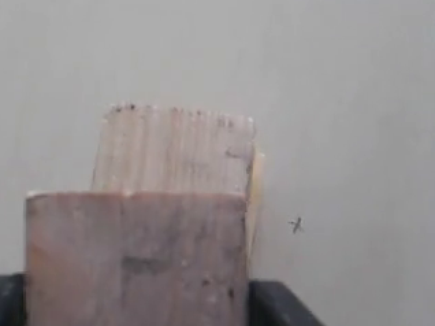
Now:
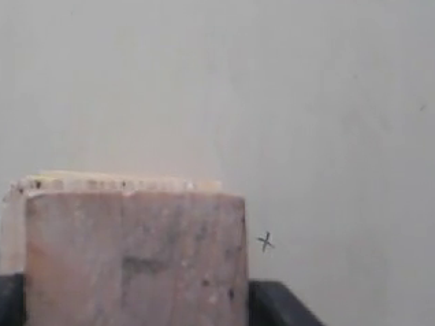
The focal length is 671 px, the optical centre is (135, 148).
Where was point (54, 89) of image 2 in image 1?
[121, 74]
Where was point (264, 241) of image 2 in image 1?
[295, 225]
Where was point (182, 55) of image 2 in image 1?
[238, 56]
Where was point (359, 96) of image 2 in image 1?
[393, 107]
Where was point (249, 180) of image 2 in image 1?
[286, 170]
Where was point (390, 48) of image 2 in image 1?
[426, 68]
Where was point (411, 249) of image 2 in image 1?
[426, 247]
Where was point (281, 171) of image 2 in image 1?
[316, 166]
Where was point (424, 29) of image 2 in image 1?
out of view
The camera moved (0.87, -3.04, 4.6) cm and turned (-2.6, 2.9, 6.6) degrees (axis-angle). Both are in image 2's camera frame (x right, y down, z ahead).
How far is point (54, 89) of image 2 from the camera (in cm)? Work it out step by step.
In image 1: (121, 74)
Lens distortion: small
Without the rotation = (121, 74) rotated by (2.6, -2.9, -6.6) degrees = (77, 47)
Shift in y = 47 - 89 = -42 px
Pixels from centre = 47 - 148 = -101 px
Depth = (focal length * move down - pixels from centre * move ahead) / shift = (671 * (-3.04) - (-101) * 4.6) / (-42) = (-2039.84 - (-464.6)) / (-42) = -1575.24 / (-42) = 37.5 cm
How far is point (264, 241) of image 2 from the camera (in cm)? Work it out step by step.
In image 1: (295, 225)
Lens distortion: small
Without the rotation = (295, 225) rotated by (2.6, -2.9, -6.6) degrees = (265, 177)
Shift in y = 177 - 241 = -64 px
Pixels from centre = 177 - 148 = 29 px
Depth = (focal length * move down - pixels from centre * move ahead) / shift = (671 * (-3.04) - 29 * 4.6) / (-64) = (-2039.84 - 133.4) / (-64) = -2173.24 / (-64) = 34.0 cm
